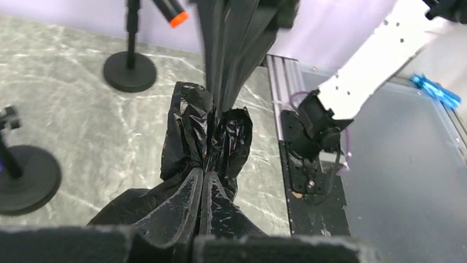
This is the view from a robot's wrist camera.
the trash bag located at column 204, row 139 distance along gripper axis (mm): 20
